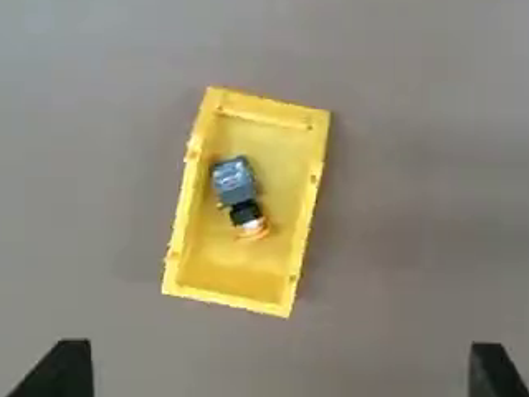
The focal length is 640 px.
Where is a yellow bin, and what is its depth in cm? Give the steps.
Position in the image: (214, 267)
Edges: (225, 304), (267, 98)
Span in pixels = √((267 − 225)² + (304 − 98)²) = 210 px
Actual span ≈ 18.5 cm
Distance from the camera = focal length × actual span ÷ span in pixels = 640 × 18.5 ÷ 210 = 56.4 cm
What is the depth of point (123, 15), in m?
0.598
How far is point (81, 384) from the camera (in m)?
0.142
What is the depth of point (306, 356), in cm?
64.4
